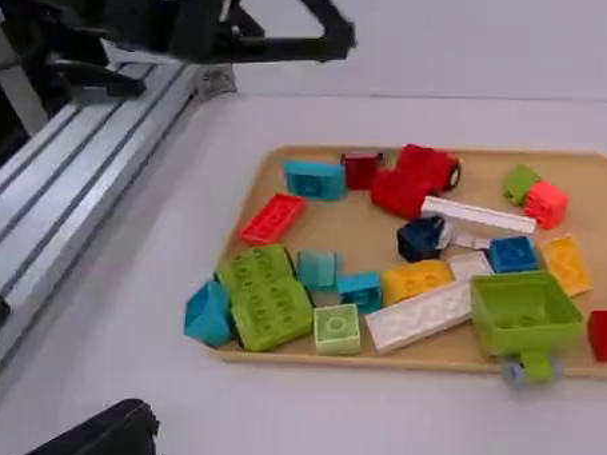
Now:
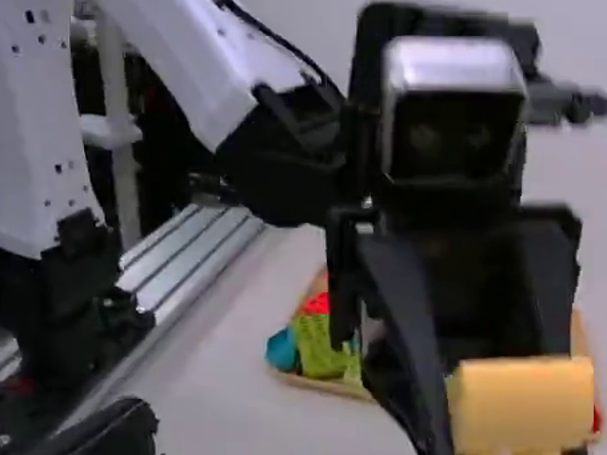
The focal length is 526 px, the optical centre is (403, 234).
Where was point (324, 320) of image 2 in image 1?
[270, 252]
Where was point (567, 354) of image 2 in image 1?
moved
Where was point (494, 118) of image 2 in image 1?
moved
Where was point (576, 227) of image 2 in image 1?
moved
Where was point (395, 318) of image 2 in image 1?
out of view
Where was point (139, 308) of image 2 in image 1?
out of view
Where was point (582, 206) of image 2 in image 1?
out of view
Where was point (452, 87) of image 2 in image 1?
out of view
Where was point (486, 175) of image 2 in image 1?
out of view
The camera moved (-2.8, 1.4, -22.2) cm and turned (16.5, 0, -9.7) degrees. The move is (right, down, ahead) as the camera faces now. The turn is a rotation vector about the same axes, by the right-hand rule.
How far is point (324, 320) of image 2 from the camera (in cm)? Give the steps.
Match in image 1: (270, 252)
Lens distortion: small
With the camera's turn undone = (270, 252) rotated by (-16.5, 0, 9.7) degrees = (249, 384)
Disparity in x = 249 − 324 = -75 px
Pixels from centre = 249 − 403 = -154 px
Depth = (focal length × move right − pixels from centre × move ahead) / disparity = (526 × (-2.8) − (-154) × (-22.2)) / (-75) = (-1472.8 − 3418.8) / (-75) = -4891.6 / (-75) = 65.2 cm
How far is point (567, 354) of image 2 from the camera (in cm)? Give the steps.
Match in image 1: it moved, so can't triangulate
Depth by eye ≈ 15.9 cm
